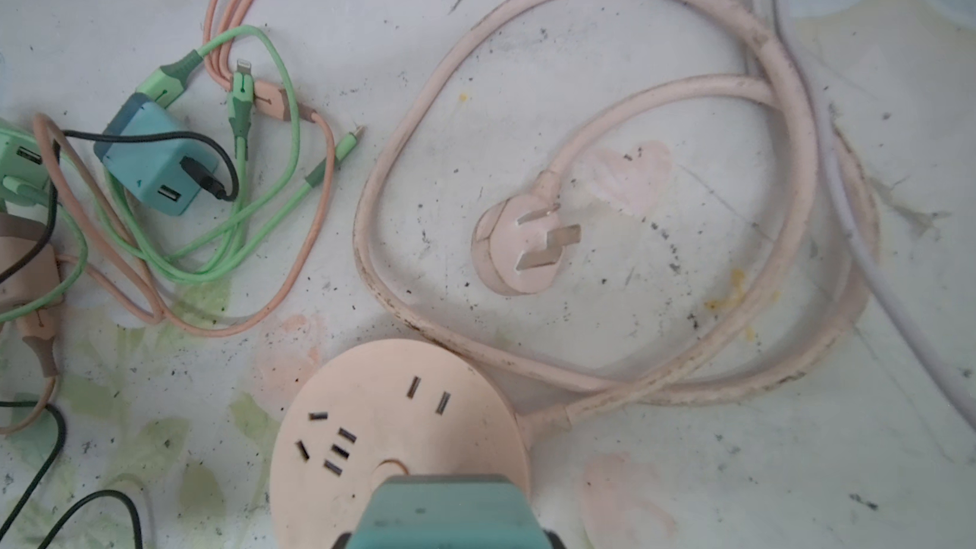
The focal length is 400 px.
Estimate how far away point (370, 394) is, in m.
0.155
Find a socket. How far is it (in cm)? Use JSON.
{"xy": [398, 408], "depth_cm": 15.1}
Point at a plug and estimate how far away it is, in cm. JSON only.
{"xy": [521, 235], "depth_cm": 15.3}
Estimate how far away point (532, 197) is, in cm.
15.5
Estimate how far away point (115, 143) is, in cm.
20.5
